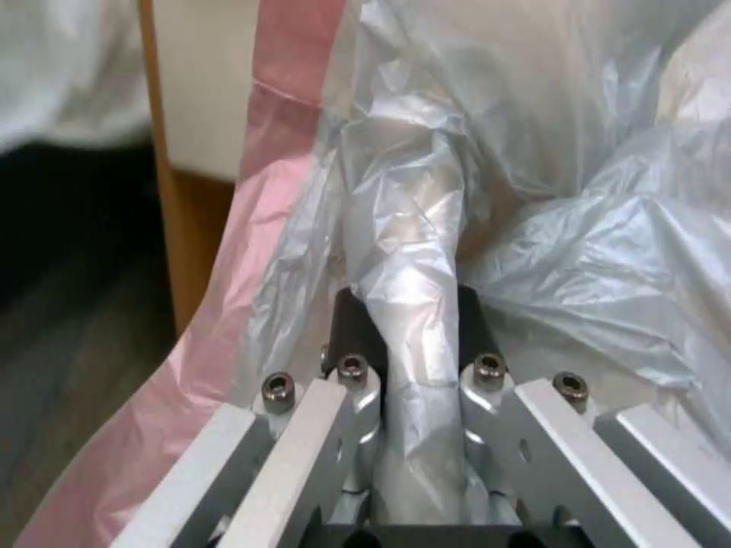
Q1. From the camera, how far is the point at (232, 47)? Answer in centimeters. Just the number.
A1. 31.0

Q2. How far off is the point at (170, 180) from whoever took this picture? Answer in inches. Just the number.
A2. 14.9

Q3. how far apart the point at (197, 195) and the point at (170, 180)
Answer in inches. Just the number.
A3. 2.3

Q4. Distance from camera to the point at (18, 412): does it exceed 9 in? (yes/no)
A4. Yes.

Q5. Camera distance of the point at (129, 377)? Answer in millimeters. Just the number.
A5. 546

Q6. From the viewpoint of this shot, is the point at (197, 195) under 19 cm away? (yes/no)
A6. No.

